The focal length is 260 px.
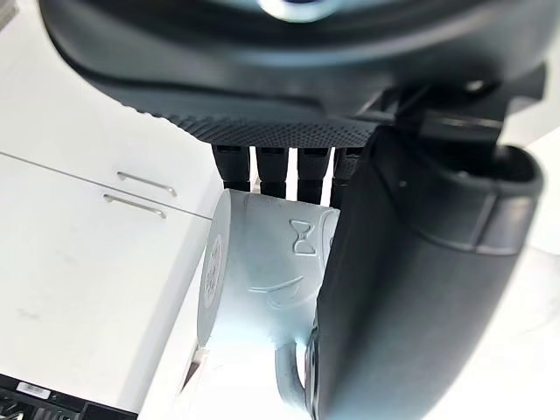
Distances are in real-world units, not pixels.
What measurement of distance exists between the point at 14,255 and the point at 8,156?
0.234m

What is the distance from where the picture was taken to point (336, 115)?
0.054 meters

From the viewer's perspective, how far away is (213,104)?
2.15 inches

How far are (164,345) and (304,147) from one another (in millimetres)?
577

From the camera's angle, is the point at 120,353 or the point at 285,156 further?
the point at 120,353

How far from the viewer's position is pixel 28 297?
50.7cm

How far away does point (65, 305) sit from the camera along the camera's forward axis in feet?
1.689

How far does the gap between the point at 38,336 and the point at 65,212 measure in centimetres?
25.2

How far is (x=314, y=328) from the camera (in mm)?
96

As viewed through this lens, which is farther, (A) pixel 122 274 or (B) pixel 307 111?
(A) pixel 122 274

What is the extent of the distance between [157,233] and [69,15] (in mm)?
613

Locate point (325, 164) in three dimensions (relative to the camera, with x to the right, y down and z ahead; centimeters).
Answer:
(1.5, -2.7, 12.3)

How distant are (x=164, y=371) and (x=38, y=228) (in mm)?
401

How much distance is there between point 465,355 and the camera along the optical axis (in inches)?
2.06

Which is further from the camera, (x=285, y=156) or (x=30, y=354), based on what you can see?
(x=30, y=354)

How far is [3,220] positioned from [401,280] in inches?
31.32

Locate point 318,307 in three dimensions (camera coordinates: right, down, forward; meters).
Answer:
(0.007, 0.023, 0.071)

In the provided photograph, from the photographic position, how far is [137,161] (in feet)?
2.041

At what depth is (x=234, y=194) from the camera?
118 millimetres

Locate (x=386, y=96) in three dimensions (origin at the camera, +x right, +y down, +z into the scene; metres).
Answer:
(0.017, -0.023, 0.048)

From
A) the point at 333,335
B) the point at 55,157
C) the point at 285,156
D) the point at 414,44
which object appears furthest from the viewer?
the point at 55,157

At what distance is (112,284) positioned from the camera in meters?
0.540

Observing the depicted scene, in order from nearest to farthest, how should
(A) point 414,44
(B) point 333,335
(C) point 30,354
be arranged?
1. (A) point 414,44
2. (B) point 333,335
3. (C) point 30,354
